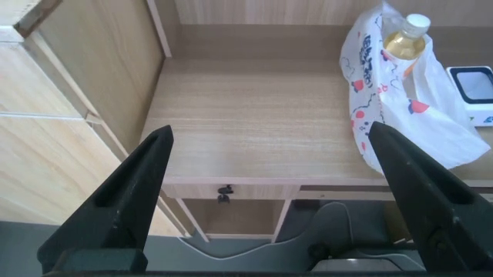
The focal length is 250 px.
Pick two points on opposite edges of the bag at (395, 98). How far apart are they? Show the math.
Actual size: about 16.8 cm
Opposite edges: (350, 123), (445, 72)
Size in the image = sqrt((445 - 350)^2 + (123 - 72)^2) = 108 px
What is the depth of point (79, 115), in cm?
32.8
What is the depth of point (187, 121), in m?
0.451
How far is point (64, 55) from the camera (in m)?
0.282
